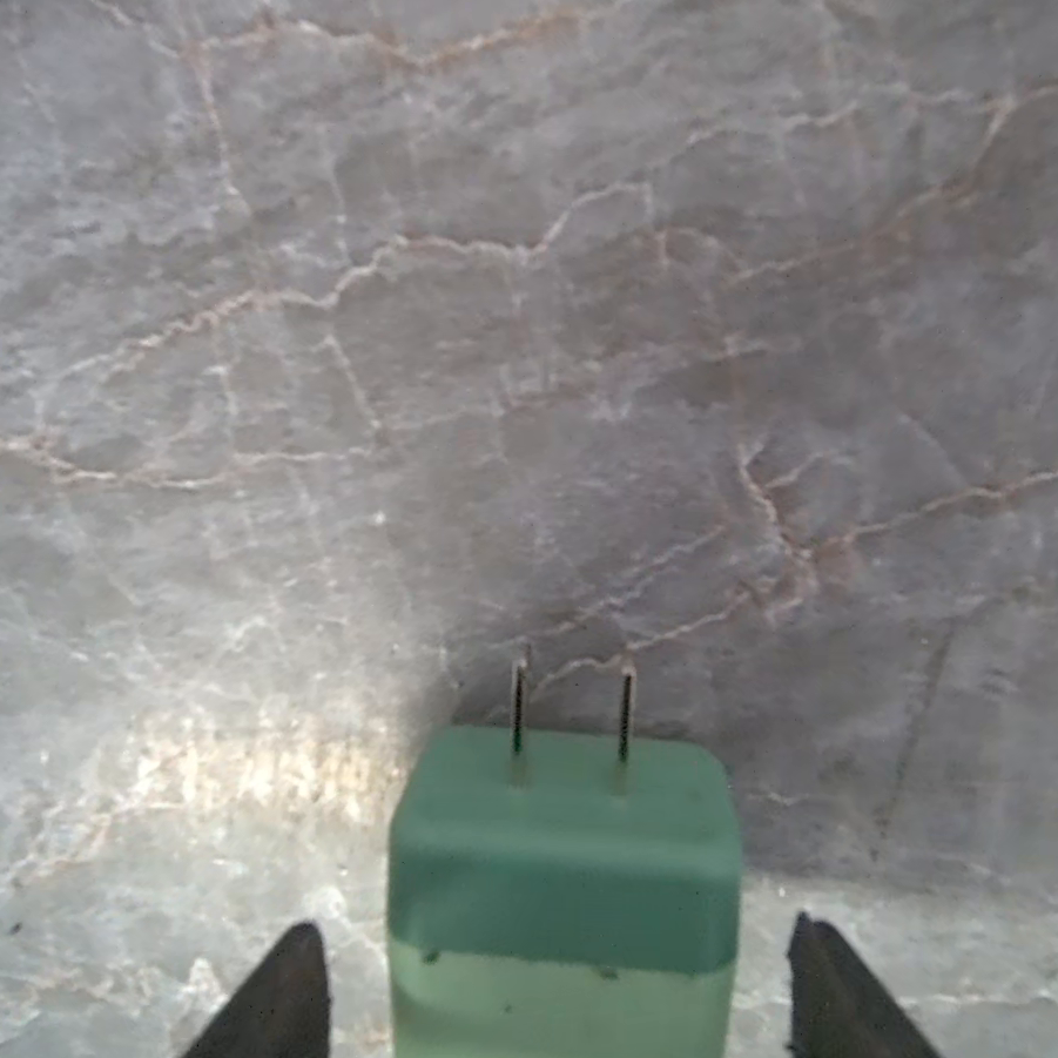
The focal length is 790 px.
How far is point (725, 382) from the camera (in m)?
0.103
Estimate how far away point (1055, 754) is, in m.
0.110
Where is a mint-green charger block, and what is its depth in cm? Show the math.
Position in the image: (566, 855)
Opposite edges: (388, 945), (732, 974)
Size in pixels = sqrt((732 - 388)**2 + (974 - 945)**2) = 345 px
Physical size ~ 4.1 cm
Depth = focal length * physical size / size in pixels = 790 * 4.1 / 345 = 9.4 cm
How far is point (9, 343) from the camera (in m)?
0.109
